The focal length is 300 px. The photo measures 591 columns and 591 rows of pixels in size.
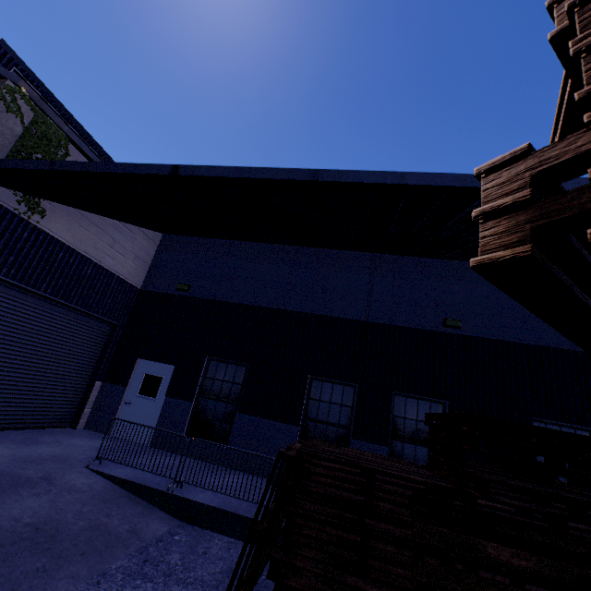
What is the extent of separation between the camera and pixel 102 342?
10.2 meters

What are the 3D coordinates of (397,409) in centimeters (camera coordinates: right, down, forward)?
(295, 330, 855)

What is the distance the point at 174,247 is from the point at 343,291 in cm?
702

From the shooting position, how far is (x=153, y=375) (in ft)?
33.0

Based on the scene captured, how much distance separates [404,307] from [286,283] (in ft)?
13.2

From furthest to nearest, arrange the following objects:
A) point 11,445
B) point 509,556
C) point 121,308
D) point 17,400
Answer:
point 121,308
point 17,400
point 11,445
point 509,556

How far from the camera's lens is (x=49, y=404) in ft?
28.5

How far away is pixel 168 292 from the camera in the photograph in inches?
438

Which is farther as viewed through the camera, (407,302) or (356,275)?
(356,275)

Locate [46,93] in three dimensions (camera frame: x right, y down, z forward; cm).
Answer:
(-852, -691, 1012)

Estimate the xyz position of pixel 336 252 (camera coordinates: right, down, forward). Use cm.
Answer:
(148, -154, 1061)

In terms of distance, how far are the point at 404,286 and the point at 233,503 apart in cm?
762

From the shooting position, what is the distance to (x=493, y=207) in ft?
3.26

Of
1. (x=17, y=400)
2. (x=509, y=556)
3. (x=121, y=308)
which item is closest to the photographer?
(x=509, y=556)

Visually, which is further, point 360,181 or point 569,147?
point 360,181

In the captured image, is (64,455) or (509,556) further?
(64,455)

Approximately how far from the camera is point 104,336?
10.3 metres

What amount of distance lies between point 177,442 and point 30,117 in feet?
30.6

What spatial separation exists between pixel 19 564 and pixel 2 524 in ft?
2.80

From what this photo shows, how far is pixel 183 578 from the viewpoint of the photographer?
4.00 metres

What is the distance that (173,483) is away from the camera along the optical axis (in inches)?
237

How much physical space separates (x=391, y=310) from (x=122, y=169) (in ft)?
26.2

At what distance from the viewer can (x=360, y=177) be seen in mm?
4035
